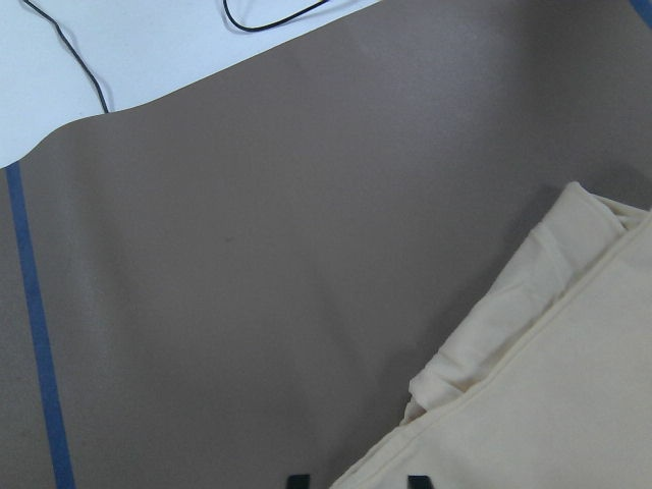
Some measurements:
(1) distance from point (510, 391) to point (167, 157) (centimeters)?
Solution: Approximately 23.7 cm
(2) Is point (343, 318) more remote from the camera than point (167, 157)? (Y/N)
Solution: N
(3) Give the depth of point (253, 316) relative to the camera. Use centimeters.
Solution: Approximately 25.7 cm
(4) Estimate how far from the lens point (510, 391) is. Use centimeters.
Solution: Approximately 22.1 cm
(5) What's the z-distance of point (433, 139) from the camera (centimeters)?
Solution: Approximately 27.5 cm
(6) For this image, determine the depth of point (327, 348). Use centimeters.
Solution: Approximately 24.6 cm
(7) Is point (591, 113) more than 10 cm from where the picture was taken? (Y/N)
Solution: Y
